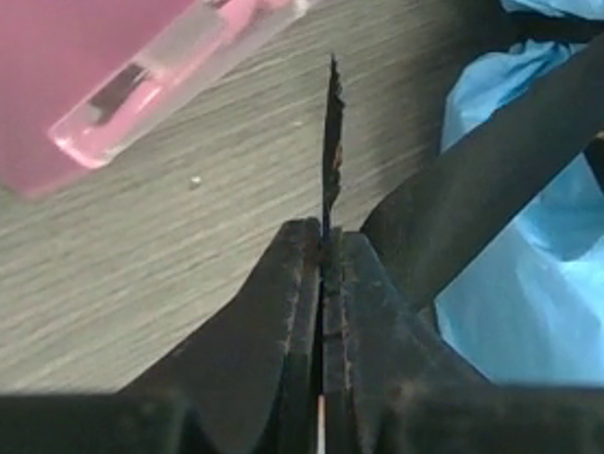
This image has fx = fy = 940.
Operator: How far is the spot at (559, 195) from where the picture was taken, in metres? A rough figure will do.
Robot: about 0.31 metres
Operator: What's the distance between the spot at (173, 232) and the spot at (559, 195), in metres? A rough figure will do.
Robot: about 0.13 metres
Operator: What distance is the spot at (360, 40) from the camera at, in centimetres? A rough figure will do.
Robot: about 35 centimetres
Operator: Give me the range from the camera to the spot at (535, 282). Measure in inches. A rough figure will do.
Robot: about 12 inches
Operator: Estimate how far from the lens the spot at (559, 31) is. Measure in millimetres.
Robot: about 357 millimetres
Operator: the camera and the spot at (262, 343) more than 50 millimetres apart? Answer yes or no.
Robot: yes
